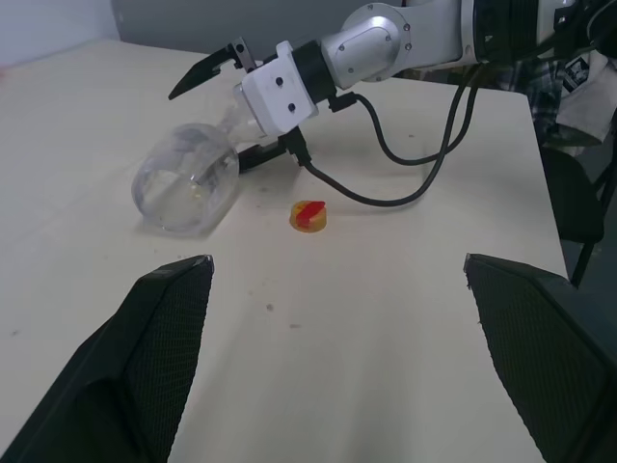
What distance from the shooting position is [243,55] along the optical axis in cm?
31.1

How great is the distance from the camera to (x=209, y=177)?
0.301 meters

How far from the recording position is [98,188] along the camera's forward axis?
34.7 cm

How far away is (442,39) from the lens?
27.9cm

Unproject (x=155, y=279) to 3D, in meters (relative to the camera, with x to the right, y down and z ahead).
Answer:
(-0.032, 0.009, 0.080)

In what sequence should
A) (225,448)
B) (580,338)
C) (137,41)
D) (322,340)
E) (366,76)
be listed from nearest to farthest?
(580,338) → (225,448) → (322,340) → (366,76) → (137,41)

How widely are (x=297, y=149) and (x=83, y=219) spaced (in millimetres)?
187

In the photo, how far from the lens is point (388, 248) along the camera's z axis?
0.292 m

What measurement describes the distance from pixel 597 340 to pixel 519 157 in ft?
1.330

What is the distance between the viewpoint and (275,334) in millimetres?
231

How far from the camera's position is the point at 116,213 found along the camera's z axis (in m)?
0.319

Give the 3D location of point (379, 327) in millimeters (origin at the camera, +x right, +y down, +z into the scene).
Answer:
(45, 58, 236)

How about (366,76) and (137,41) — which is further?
(137,41)

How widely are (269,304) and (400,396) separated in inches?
3.84

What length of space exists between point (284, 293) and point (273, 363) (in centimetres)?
5.3

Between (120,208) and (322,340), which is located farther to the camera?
(120,208)

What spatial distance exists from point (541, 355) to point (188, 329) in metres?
0.073

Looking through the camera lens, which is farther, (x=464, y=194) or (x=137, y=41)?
(x=137, y=41)

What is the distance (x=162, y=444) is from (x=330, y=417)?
0.140 meters

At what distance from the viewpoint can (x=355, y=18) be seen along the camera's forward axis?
288 millimetres

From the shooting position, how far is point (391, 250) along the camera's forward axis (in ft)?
0.956

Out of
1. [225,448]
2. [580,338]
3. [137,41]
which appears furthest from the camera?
[137,41]

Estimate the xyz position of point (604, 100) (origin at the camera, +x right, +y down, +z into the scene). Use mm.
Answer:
(810, -366, 1013)
